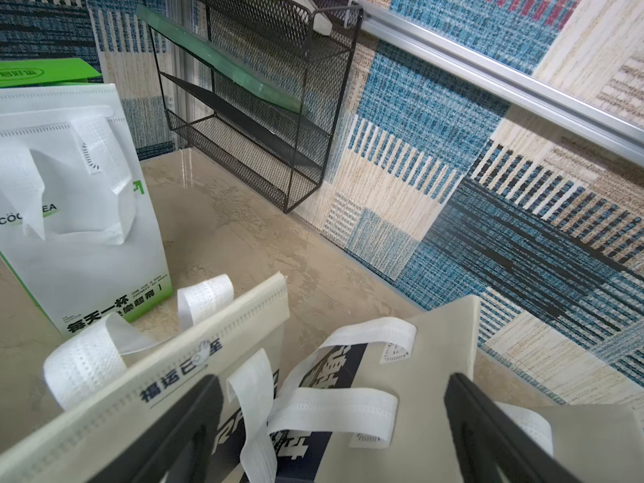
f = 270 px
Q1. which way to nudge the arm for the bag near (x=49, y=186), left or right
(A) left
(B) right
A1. (A)

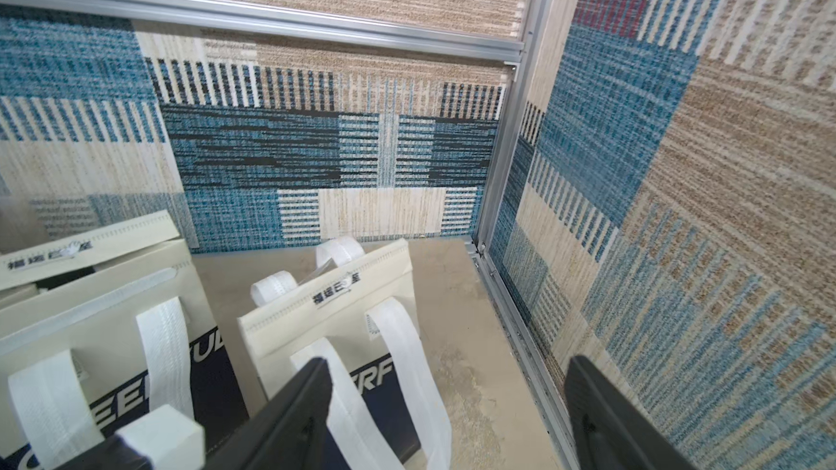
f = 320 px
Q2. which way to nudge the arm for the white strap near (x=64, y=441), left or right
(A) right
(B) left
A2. (B)

